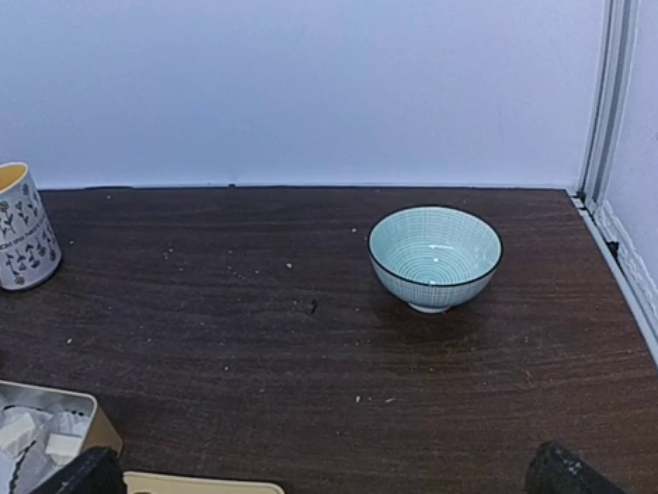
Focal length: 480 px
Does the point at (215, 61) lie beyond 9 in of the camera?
Yes.
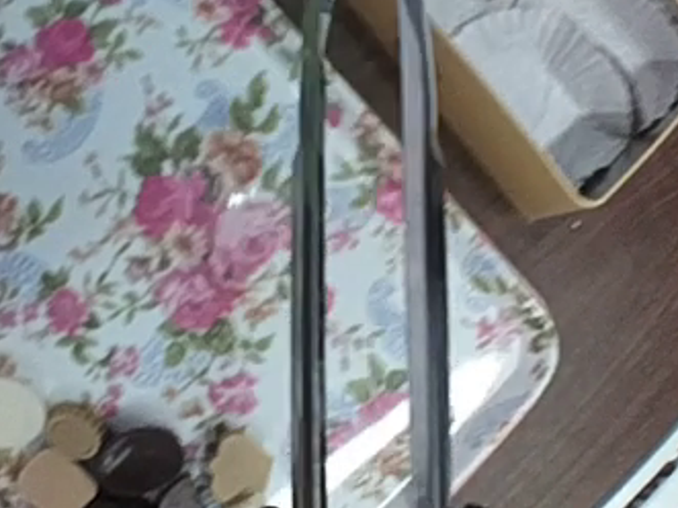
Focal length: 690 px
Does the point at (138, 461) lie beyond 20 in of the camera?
No.
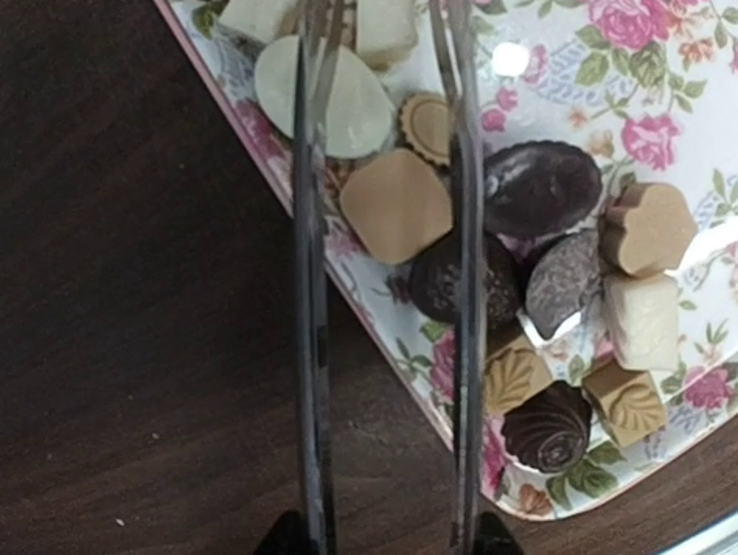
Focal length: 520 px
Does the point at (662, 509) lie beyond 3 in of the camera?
Yes.
